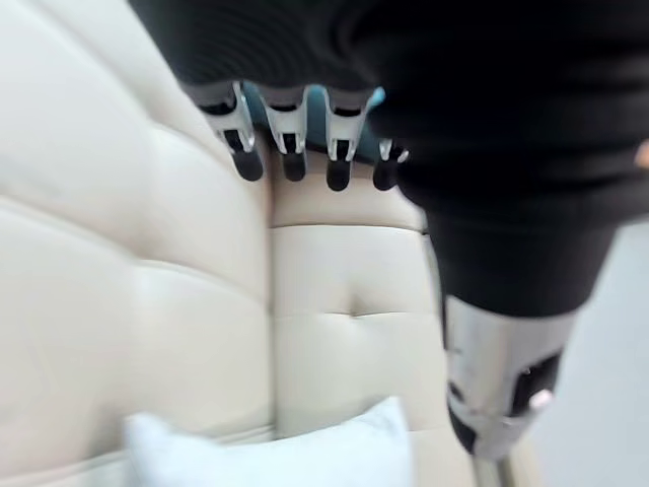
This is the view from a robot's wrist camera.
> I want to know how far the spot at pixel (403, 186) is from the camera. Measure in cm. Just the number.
6.6
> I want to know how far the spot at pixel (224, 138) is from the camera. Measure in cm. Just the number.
13.9
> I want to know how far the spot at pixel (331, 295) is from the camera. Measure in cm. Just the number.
62.1
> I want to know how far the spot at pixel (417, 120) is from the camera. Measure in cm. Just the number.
5.4
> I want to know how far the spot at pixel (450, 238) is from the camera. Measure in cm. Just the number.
6.2
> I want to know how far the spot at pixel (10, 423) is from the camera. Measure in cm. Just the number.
18.2
